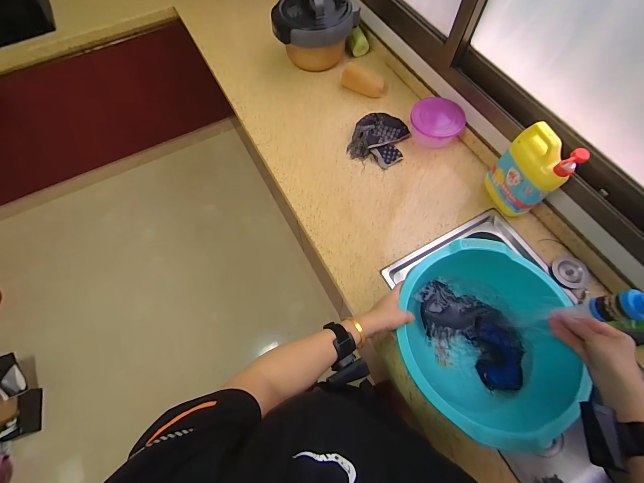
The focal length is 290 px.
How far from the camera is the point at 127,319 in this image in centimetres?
159.8

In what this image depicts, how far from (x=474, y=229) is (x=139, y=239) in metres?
1.814

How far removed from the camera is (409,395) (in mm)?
634

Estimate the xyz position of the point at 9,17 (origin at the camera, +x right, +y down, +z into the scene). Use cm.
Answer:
(-136.6, -97.9, 125.3)

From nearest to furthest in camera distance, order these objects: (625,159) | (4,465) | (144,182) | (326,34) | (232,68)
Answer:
1. (625,159)
2. (326,34)
3. (232,68)
4. (4,465)
5. (144,182)

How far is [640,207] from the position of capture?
0.622m

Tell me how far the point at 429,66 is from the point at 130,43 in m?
1.504

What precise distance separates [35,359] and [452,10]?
7.459ft

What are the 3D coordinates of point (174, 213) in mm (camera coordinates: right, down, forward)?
(-966, -186, 1879)

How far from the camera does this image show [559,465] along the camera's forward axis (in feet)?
2.365

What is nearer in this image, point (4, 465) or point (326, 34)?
point (326, 34)

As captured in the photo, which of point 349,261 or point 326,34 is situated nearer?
point 349,261

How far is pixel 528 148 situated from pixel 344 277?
533mm

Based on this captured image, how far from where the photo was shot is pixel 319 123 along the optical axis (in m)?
0.972

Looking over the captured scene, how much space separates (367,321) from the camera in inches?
20.44

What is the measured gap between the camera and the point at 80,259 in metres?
1.663

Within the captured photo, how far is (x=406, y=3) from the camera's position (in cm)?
92.9

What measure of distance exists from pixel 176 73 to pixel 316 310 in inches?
61.70

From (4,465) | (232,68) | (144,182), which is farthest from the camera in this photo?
(144,182)

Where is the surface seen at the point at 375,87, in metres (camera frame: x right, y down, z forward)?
(0.187, -0.535, 0.993)

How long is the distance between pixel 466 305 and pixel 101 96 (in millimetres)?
2031

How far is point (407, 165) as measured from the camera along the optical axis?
2.920 ft

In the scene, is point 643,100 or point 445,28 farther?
point 445,28
